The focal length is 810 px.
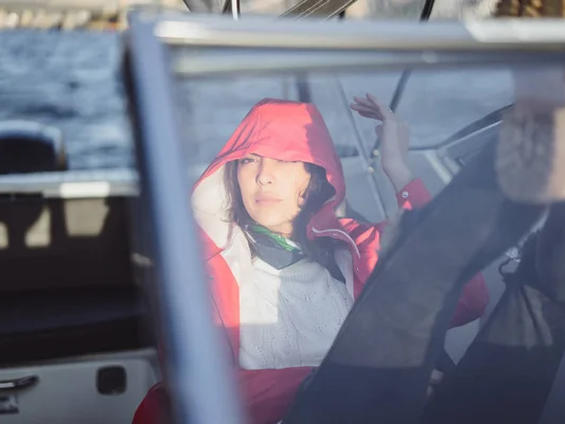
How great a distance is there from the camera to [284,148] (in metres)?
1.04

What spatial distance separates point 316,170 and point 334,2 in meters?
0.54

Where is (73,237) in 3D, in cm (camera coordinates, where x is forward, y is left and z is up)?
(253, 65, -8)

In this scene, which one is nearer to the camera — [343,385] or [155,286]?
[155,286]

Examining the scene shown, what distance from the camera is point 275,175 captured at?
103 centimetres

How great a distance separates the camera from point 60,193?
2.48m

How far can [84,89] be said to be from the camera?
2089cm

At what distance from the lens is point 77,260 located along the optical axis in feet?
8.38

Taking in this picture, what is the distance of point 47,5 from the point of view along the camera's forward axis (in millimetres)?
30783

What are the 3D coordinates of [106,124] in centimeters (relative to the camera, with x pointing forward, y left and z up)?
(1666, 363, 180)

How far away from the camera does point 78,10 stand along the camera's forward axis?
31349mm

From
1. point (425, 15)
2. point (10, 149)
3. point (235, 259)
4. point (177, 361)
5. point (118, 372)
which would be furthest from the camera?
point (10, 149)

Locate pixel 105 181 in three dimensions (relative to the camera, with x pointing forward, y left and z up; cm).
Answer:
(250, 55, 9)

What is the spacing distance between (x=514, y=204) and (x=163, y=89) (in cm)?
45

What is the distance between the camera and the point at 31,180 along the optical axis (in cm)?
248

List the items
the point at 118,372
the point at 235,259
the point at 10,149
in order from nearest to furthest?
1. the point at 235,259
2. the point at 118,372
3. the point at 10,149

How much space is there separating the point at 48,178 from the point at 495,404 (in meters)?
1.85

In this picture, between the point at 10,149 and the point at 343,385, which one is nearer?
the point at 343,385

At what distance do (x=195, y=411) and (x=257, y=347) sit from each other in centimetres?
28

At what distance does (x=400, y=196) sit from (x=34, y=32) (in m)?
33.0

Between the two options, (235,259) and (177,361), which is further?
(235,259)

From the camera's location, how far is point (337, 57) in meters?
0.90

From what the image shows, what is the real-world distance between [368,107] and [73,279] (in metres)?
1.77
